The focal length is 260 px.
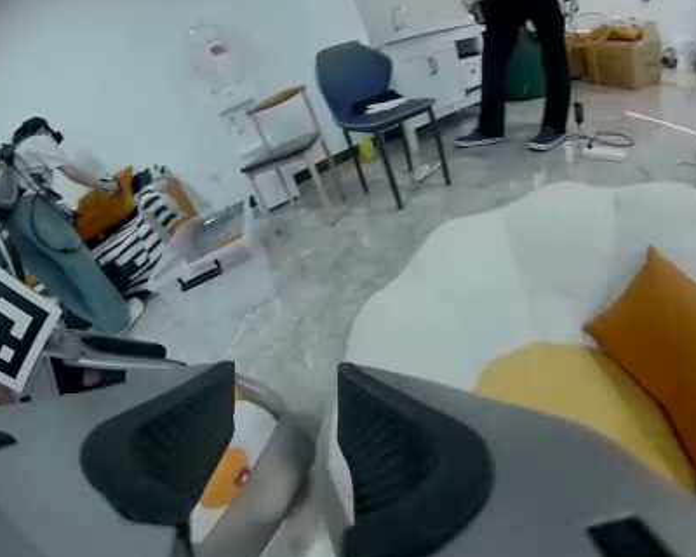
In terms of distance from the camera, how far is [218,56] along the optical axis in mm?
1070

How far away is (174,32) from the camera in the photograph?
0.986 meters

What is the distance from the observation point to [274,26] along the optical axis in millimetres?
1234

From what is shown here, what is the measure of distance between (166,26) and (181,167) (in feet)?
3.231

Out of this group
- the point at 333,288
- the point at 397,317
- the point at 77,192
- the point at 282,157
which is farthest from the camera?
the point at 77,192

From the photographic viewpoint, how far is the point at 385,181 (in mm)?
1487

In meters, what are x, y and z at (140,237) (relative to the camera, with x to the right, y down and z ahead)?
(-1.005, -0.175, 1.022)

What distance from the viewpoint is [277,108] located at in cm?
151.5

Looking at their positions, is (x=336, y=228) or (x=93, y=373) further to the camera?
(x=336, y=228)

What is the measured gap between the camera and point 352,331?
1.590 feet

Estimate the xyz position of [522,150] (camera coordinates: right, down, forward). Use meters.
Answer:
(1.010, -0.665, 1.293)

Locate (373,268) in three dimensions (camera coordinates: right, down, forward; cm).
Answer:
(9.1, -3.3, 95.8)

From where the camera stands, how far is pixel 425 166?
4.490 feet

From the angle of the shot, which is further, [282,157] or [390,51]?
[390,51]

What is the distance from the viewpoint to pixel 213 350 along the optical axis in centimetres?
84.0

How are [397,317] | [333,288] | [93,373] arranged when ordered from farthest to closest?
[333,288]
[397,317]
[93,373]

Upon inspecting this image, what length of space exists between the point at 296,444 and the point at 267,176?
5.052 feet

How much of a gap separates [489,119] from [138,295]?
2.291 m

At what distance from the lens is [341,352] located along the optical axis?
0.736 m

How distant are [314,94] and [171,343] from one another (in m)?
1.813

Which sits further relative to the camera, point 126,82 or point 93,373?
point 126,82

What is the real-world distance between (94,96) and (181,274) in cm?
158.1

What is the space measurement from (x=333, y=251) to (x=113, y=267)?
1138 mm
